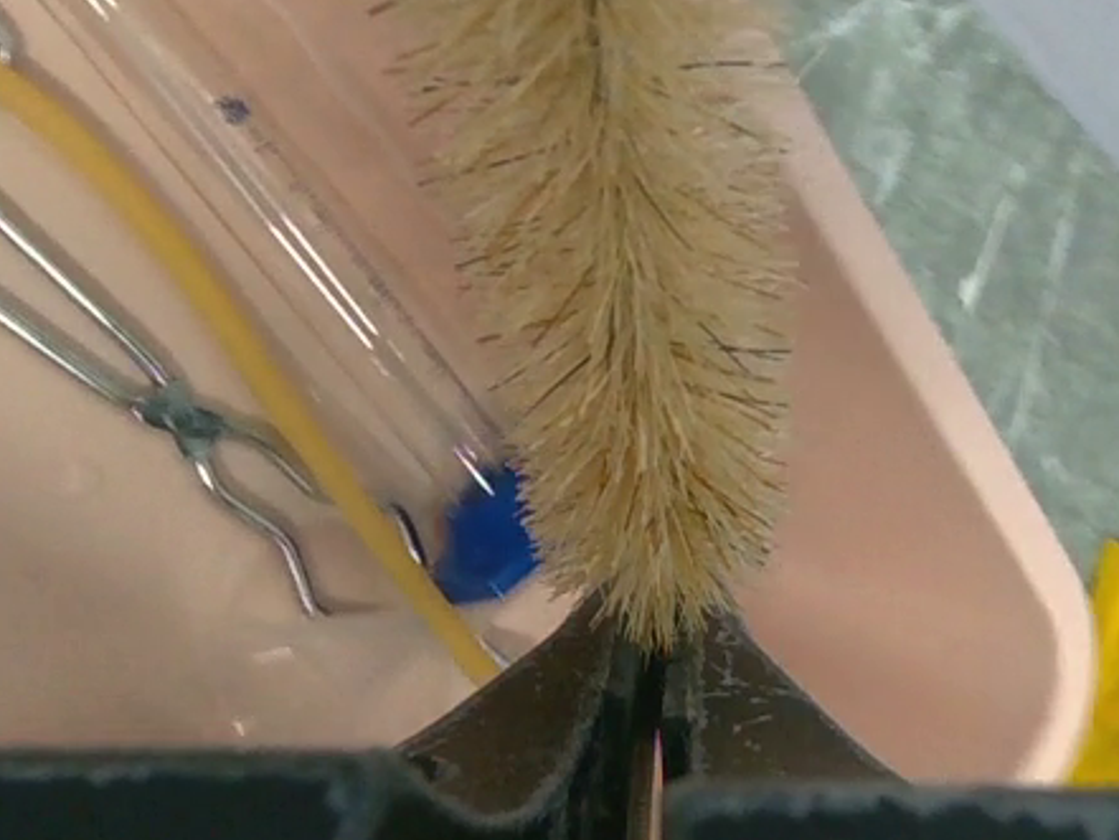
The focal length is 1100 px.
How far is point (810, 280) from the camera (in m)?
0.18
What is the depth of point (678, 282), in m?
0.09
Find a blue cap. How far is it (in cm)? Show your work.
Pixel: (490, 551)
Edge pixels: (467, 490), (493, 598)
Apparent size = √((493 - 467)² + (598 - 490)²) = 111 px
Real size ≈ 2.7 cm
Distance from the camera = focal length × real size / apparent size = 1100 × 2.7 / 111 = 26.8 cm
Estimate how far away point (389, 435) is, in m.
0.27
